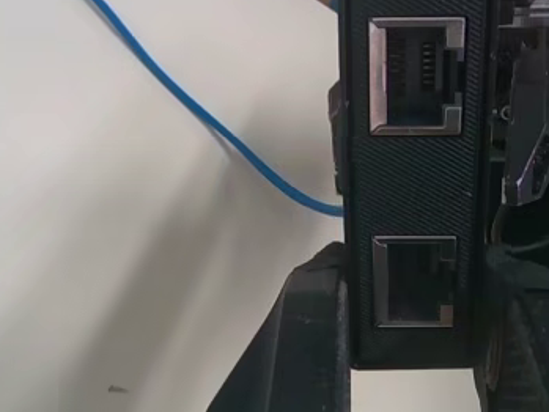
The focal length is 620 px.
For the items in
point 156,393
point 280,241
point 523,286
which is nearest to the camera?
point 523,286

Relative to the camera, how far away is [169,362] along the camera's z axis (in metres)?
0.232

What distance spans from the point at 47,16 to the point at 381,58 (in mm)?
319

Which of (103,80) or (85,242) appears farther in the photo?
(103,80)

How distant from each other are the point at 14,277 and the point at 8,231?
0.071ft

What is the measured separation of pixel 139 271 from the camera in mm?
258

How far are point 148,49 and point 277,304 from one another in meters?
0.333

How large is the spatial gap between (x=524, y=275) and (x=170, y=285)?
0.196m

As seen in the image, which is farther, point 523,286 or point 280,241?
point 280,241

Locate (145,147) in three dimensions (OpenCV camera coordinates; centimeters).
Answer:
(-6.2, -2.9, 31.8)

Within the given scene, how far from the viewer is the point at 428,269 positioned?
0.086 meters

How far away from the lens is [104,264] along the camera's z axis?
0.825ft

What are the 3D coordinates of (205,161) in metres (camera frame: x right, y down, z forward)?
(-0.035, -0.024, 0.335)

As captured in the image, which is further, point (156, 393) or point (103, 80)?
point (103, 80)

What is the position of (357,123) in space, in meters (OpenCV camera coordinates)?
(0.012, -0.011, 0.085)

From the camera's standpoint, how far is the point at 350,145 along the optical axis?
0.086 meters

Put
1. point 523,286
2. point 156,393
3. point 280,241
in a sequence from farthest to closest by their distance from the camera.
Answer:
point 280,241 > point 156,393 > point 523,286

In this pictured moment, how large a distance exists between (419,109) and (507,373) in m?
0.036

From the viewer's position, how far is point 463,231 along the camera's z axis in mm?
84

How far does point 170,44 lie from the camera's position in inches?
15.97

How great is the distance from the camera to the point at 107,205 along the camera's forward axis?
10.86 inches

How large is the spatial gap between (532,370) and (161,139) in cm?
28.3

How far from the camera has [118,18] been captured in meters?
0.388
